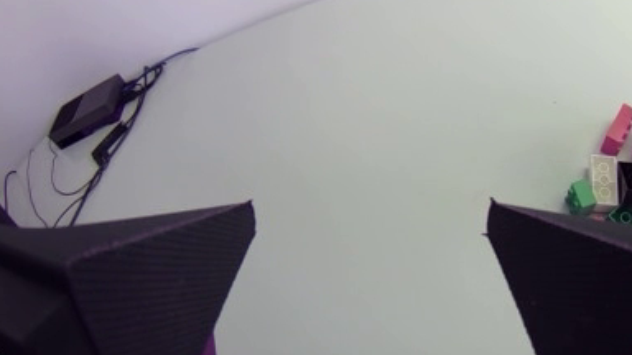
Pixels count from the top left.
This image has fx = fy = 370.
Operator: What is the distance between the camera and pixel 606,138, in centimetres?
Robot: 33.2
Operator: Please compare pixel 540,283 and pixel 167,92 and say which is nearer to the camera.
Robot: pixel 540,283
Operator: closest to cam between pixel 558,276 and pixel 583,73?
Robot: pixel 558,276
